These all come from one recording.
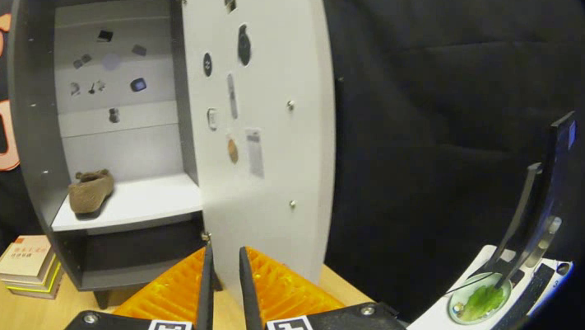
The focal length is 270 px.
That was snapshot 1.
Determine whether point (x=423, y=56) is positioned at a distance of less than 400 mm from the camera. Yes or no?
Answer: no
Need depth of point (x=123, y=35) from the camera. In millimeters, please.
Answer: about 557 mm
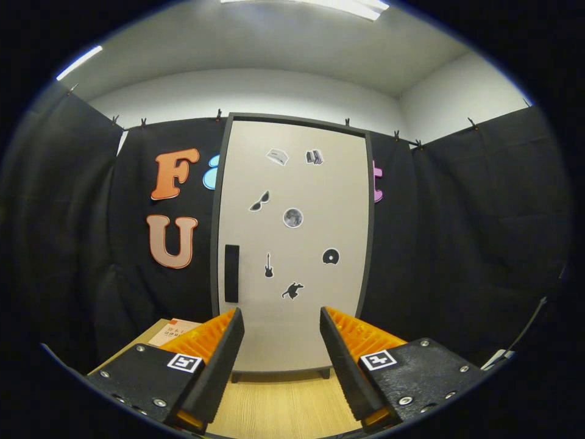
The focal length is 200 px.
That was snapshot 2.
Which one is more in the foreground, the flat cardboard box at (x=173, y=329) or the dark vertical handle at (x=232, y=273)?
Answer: the dark vertical handle
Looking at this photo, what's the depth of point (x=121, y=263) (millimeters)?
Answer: about 733 mm
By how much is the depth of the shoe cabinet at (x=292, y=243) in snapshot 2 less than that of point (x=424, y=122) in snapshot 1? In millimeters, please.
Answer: 470 mm
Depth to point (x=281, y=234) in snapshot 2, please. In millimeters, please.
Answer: about 401 mm
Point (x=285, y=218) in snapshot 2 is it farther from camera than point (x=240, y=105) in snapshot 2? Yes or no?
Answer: no
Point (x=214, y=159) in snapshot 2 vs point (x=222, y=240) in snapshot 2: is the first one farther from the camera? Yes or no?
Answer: yes
